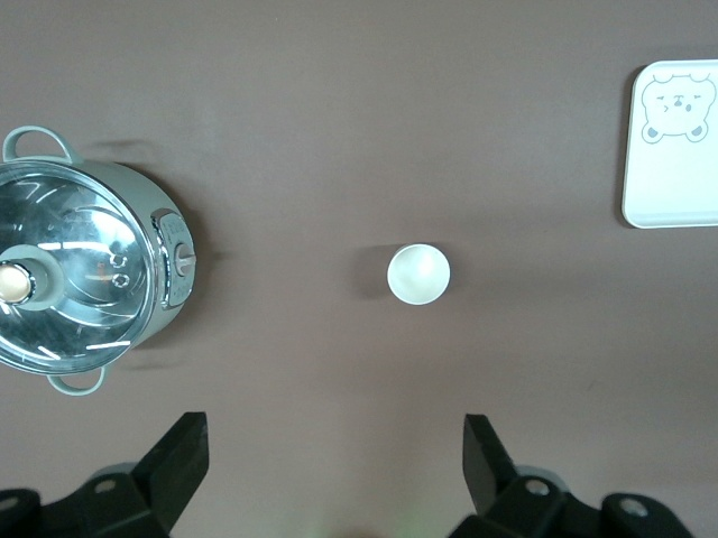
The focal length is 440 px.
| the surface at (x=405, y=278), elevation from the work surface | 6.7 cm |
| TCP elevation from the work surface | 46.1 cm |
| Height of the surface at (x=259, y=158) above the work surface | 0.0 cm |
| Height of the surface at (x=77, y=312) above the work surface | 6.8 cm |
